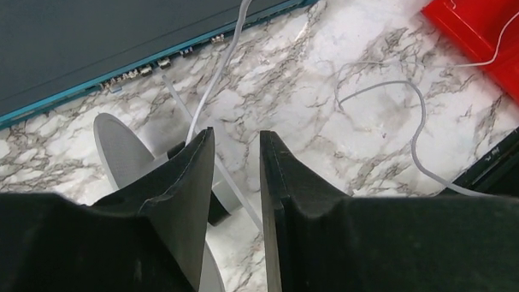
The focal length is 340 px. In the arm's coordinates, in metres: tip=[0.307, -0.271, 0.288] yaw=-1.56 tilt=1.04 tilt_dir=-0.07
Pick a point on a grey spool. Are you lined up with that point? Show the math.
Grey spool: pixel (119, 149)
Going straight down, the gripper lands at: (216, 147)
Gap right in the image ≈ -0.082 m
Gap up in the image ≈ -0.004 m
Image right, in the arm's axes = (cos(yaw), sin(yaw)) = (cos(-1.56), sin(-1.56)) = (0.011, -1.000)
Image up, in the arm's axes = (-sin(yaw), cos(yaw)) = (1.000, 0.011)
Move = gap right * image right + gap up * image up = -0.082 * (0.011, -1.000) + (-0.004) * (1.000, 0.011) = (-0.005, 0.082) m
Goal = tip + move = (0.307, -0.271) + (-0.005, 0.082) = (0.302, -0.189) m
Length of the move = sqrt((-0.005)^2 + 0.082^2) = 0.082 m
Lined up (within 0.02 m)? 0.082 >= 0.02, so no
